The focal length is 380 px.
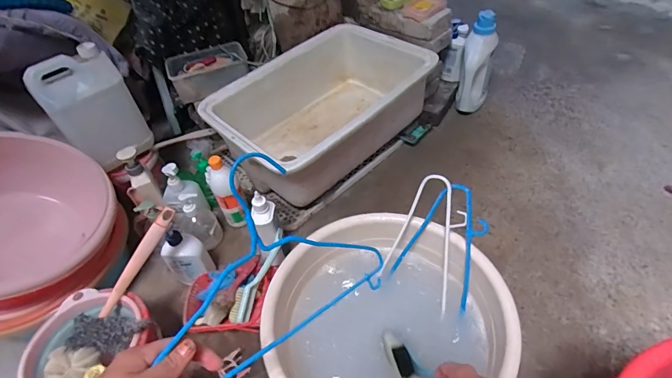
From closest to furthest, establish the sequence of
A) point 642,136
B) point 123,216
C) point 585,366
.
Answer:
1. point 585,366
2. point 123,216
3. point 642,136

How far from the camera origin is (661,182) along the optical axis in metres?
0.992

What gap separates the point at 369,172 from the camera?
110.4 centimetres

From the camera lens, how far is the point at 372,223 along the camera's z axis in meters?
0.625

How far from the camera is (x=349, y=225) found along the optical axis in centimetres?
62.7

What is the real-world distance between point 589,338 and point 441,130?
2.179 feet

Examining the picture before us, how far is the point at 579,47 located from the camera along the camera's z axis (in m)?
1.412

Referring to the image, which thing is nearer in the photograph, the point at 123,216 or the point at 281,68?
the point at 123,216

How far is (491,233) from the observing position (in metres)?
0.925

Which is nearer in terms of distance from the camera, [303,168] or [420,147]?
[303,168]

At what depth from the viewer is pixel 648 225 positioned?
90.0 centimetres

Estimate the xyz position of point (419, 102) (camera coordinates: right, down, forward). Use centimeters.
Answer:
(24.5, -25.3, 111.8)

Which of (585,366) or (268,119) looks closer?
(585,366)

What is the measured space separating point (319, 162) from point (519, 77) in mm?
891

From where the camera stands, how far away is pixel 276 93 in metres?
1.144

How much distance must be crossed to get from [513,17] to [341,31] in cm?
81.2

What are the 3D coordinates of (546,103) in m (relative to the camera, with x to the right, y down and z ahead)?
(0.683, -0.278, 1.236)

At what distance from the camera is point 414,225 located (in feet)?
2.013

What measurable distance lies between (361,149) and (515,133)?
518 millimetres

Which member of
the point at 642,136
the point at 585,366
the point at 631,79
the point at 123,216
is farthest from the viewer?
the point at 631,79

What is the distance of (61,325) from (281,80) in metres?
0.797

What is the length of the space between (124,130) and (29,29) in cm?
27.4

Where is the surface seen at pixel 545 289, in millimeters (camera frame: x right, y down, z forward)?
(453, 217, 822)
